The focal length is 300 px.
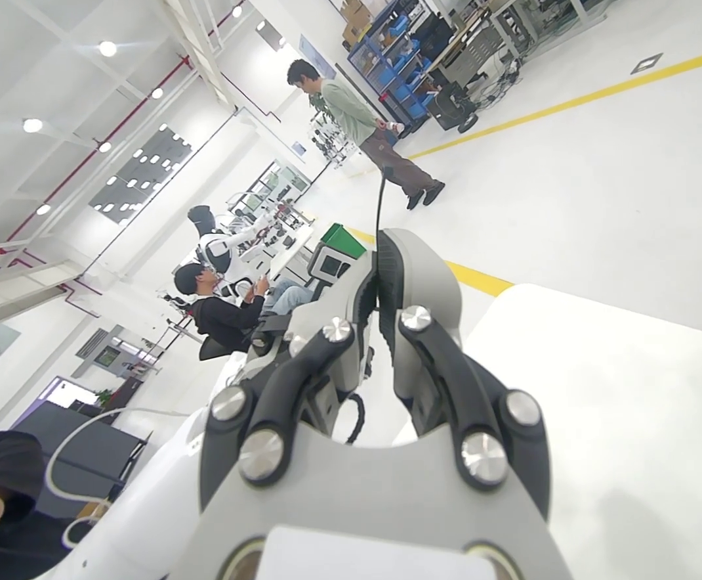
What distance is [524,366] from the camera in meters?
0.41

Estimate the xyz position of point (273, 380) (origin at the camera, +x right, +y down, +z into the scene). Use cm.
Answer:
(-1.9, 2.2, 7.8)

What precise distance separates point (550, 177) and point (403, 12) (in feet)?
12.58

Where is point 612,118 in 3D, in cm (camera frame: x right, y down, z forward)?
(147.9, -96.3, 140.4)

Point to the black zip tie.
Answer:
[379,206]

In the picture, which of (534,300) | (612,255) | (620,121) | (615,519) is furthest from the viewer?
(620,121)

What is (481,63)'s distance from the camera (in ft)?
9.96

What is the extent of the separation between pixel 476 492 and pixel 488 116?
138.82 inches

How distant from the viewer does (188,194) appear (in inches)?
246.87

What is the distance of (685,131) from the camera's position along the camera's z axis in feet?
3.45

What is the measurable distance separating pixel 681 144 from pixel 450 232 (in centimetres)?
120.5

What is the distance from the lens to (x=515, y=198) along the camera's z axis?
5.495 feet

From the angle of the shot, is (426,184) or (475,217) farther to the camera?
(426,184)

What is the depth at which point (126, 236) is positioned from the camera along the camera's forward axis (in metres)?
6.06

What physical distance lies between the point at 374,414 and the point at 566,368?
136.9cm

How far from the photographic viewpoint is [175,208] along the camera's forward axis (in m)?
6.24

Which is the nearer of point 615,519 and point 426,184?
point 615,519

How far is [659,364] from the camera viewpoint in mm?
297
